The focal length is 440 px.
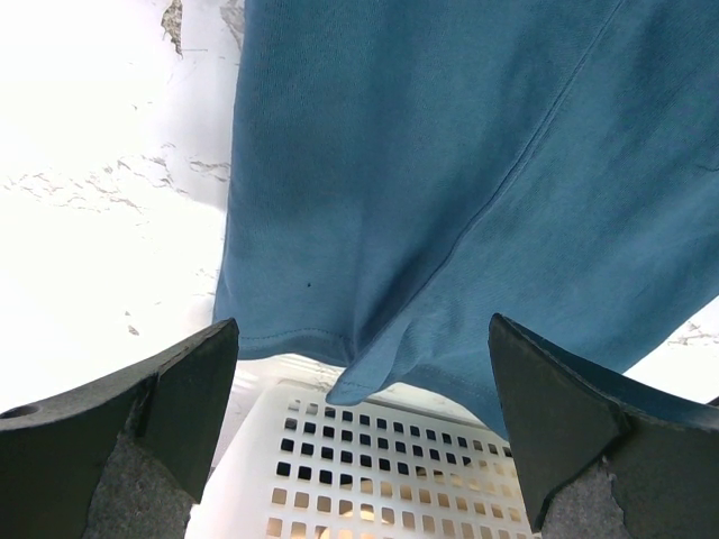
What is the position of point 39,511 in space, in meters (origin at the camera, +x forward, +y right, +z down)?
(0.063, -0.047, 0.034)

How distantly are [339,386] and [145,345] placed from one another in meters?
0.130

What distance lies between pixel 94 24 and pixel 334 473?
8.20 inches

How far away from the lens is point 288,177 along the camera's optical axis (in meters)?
0.161

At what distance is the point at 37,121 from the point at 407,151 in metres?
0.139

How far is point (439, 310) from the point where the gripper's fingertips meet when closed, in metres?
0.068

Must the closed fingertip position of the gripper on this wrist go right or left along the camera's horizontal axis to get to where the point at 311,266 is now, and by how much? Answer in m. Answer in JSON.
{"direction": "left", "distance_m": 0.022}

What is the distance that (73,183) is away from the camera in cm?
18.2

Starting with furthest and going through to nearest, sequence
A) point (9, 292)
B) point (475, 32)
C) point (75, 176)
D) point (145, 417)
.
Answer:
point (9, 292) > point (75, 176) > point (475, 32) > point (145, 417)

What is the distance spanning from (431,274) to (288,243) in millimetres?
60

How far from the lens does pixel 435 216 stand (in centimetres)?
16.7

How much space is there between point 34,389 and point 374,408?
0.242 meters

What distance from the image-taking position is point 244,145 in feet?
0.493

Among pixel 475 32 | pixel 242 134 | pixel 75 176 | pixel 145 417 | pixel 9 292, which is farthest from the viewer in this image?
pixel 9 292

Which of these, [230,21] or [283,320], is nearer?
[230,21]

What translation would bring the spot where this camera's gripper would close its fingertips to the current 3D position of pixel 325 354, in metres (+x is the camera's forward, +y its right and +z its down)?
(0.085, -0.020, 0.025)

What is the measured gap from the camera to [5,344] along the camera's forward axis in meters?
0.269

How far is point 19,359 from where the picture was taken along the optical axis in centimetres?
28.0

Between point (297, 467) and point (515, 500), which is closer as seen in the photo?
point (297, 467)

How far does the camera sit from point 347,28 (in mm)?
127

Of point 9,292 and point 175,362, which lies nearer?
point 175,362

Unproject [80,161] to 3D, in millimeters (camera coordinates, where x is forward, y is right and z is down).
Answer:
(174, -114, -44)

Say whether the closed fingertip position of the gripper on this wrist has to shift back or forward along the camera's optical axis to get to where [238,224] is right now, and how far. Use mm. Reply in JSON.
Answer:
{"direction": "forward", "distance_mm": 22}

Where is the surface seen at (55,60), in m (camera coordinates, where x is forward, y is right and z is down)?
(0.148, -0.105, -0.072)

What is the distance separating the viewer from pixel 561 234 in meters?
0.174

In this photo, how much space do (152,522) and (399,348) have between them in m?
0.136

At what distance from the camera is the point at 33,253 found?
0.213 metres
